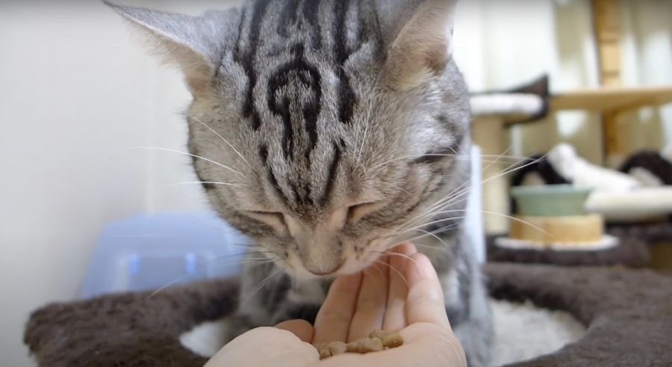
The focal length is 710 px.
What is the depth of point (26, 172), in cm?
90.0
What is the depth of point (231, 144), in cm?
62.2
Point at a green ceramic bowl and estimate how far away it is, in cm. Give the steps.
Pixel: (551, 200)
Edge pixels: (514, 197), (585, 200)
Size in the image = sqrt((585 - 514)^2 + (200 - 197)^2) = 71 px
True size: about 13.3 cm
Depth = focal length * true size / size in the image = 710 * 13.3 / 71 = 133.0 cm
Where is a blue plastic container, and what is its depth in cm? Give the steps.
Pixel: (163, 253)
Edge pixels: (89, 267), (245, 238)
Size in the image = sqrt((245 - 89)^2 + (267 - 238)^2) = 159 px
True size: about 26.6 cm
Depth = focal length * true size / size in the image = 710 * 26.6 / 159 = 118.8 cm
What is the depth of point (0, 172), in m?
0.839
